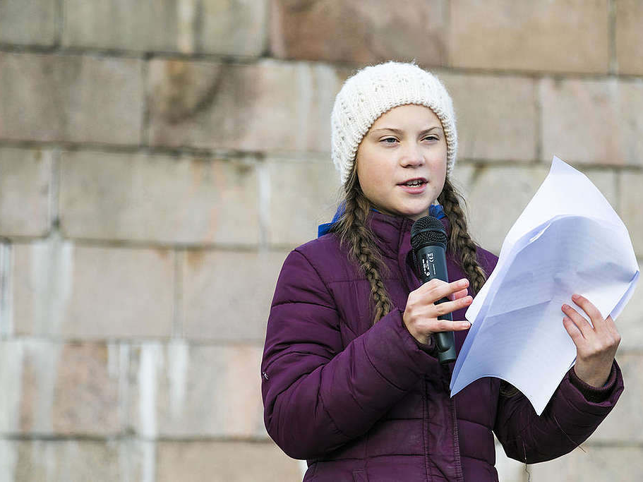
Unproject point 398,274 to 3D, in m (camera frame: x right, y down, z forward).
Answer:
(0.18, 0.08, 4.75)

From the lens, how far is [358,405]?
418 cm

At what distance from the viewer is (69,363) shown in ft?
28.0

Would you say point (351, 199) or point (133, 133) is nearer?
point (351, 199)

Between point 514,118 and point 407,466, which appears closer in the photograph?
point 407,466

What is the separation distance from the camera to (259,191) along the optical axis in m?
8.95

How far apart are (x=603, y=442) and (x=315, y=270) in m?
4.68

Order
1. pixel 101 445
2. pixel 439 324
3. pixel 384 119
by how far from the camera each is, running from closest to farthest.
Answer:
pixel 439 324
pixel 384 119
pixel 101 445

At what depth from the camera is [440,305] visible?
3.97 meters

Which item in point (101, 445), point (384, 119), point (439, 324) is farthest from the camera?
point (101, 445)

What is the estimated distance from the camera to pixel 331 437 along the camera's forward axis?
4281 millimetres

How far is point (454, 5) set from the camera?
9.44m

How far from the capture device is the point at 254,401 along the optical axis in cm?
872

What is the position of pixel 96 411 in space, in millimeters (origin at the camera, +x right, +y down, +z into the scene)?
(-928, 701, 8519)

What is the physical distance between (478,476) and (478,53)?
513 centimetres

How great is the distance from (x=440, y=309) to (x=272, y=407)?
63 centimetres

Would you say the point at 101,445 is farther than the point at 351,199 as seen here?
Yes

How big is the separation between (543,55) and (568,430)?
5.10 meters

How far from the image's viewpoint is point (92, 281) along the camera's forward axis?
8.68 m

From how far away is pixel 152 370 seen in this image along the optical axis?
8.62m

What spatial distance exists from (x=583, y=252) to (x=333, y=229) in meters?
0.91

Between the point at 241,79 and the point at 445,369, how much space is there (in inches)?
183

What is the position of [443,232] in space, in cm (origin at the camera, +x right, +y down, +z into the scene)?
(26, -2, 435)
